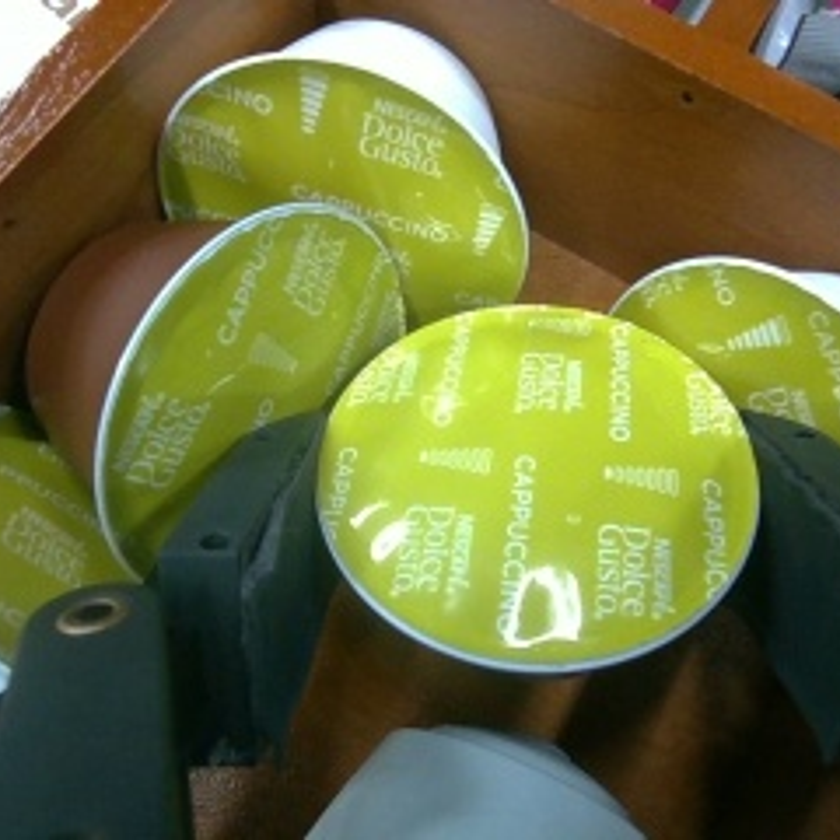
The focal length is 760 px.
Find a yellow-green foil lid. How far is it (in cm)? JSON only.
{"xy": [292, 131], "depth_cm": 9.6}
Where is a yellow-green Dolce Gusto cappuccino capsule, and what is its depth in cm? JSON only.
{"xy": [540, 488], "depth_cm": 7.8}
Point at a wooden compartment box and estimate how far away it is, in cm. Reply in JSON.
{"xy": [684, 155], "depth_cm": 10.8}
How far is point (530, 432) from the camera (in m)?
0.082
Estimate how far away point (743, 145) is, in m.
0.102
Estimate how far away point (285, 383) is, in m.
0.084
